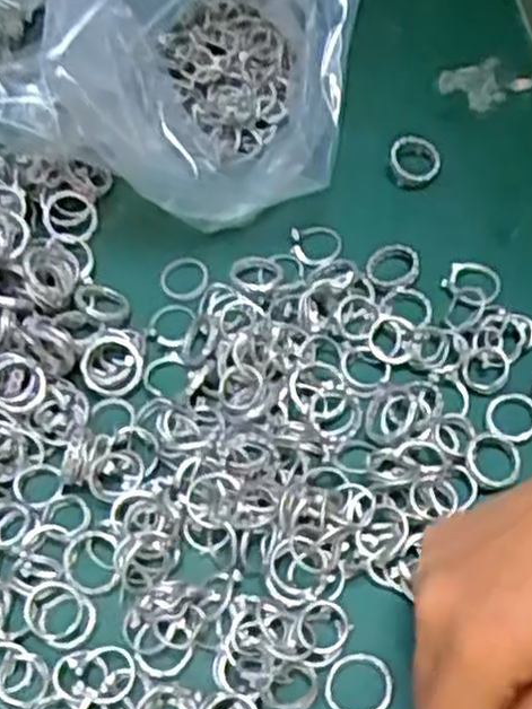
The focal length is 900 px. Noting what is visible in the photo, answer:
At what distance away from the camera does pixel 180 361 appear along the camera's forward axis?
1.335 ft

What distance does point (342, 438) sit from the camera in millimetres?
369

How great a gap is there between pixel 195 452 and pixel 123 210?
5.73 inches

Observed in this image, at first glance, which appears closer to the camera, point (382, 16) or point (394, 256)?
point (394, 256)

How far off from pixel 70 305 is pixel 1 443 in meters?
0.069

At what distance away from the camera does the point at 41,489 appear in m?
0.387

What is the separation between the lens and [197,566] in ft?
1.158

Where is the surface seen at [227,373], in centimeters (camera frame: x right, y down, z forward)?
(-1.5, 0.9, 37.9)

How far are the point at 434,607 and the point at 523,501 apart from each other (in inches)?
1.78

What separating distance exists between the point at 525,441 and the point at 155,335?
6.66 inches

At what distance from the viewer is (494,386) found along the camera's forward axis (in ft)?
1.215

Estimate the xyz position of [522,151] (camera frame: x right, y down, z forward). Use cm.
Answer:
(12.2, -9.4, 43.5)

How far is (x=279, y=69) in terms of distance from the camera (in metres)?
0.465

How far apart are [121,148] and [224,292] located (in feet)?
0.230

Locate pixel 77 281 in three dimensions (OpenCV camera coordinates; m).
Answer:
(-0.083, -0.030, 0.428)

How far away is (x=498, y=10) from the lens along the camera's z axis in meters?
0.482

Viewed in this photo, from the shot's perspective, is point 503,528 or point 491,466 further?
point 491,466

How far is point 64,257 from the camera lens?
43.1 cm

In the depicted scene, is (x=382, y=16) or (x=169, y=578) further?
(x=382, y=16)

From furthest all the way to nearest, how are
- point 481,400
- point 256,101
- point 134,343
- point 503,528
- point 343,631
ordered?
point 256,101
point 134,343
point 481,400
point 343,631
point 503,528

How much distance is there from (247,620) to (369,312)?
14.5 cm

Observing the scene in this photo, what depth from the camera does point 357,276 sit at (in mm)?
409

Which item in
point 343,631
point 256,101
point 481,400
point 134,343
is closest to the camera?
point 343,631
